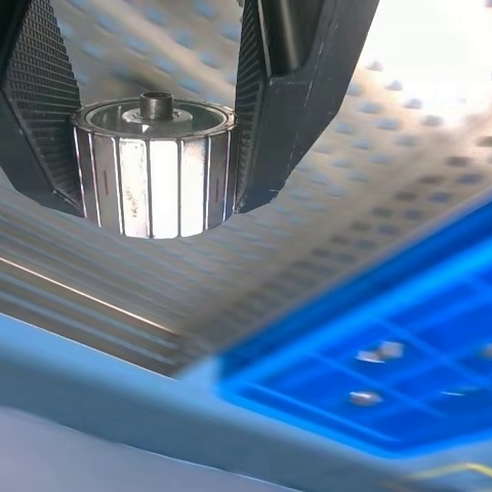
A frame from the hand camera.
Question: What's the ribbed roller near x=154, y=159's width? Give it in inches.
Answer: 1.2 inches

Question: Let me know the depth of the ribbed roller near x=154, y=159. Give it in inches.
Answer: 2.9 inches

